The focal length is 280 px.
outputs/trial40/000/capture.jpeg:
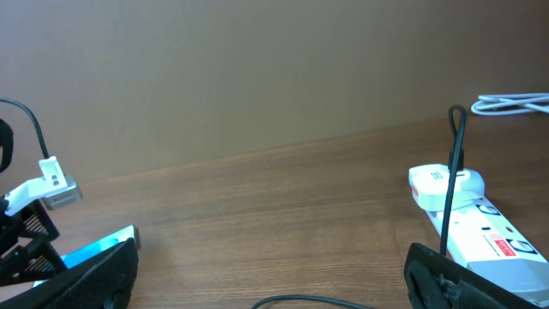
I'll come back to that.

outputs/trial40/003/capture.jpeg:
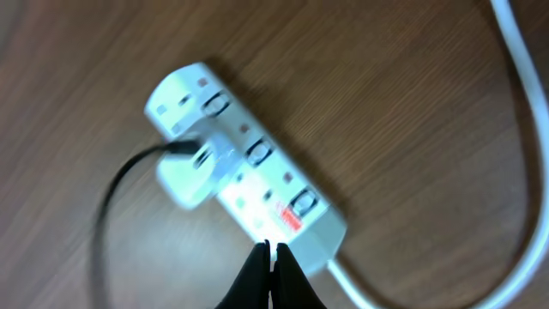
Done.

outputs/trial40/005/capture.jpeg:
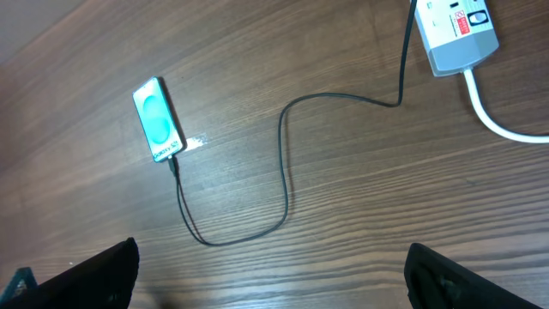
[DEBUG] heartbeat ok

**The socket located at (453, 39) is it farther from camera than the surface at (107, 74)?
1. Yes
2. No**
2

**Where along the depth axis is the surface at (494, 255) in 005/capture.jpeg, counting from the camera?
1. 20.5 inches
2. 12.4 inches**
2

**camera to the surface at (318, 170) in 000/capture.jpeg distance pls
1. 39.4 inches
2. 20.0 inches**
2

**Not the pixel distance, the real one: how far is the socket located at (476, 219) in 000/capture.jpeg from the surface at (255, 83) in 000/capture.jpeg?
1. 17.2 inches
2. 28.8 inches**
1

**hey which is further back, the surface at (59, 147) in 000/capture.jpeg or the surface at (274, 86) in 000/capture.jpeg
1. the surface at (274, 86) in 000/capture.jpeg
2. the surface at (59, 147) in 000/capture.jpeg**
2

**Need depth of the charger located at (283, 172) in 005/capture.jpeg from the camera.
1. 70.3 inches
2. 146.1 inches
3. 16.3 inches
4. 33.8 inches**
3

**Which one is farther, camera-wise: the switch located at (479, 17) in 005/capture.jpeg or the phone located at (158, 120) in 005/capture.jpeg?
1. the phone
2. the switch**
1

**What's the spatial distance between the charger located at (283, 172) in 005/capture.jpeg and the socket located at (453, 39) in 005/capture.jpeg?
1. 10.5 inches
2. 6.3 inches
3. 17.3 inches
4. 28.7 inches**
1

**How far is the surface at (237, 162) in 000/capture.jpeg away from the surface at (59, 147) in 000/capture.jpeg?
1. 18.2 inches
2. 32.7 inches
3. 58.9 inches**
1

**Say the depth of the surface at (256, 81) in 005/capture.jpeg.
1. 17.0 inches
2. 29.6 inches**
1

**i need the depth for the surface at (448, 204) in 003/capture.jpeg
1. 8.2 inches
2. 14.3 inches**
1

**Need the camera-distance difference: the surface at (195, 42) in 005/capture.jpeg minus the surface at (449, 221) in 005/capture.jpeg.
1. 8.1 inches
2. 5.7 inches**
2

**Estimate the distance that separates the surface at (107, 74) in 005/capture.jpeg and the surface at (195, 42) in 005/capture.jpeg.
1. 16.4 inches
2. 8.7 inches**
2

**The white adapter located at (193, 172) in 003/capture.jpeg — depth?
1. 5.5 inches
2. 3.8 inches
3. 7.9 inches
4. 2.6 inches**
3

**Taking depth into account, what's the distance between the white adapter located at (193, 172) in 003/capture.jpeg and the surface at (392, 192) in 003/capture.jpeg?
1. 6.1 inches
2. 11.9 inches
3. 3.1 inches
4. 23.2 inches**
1

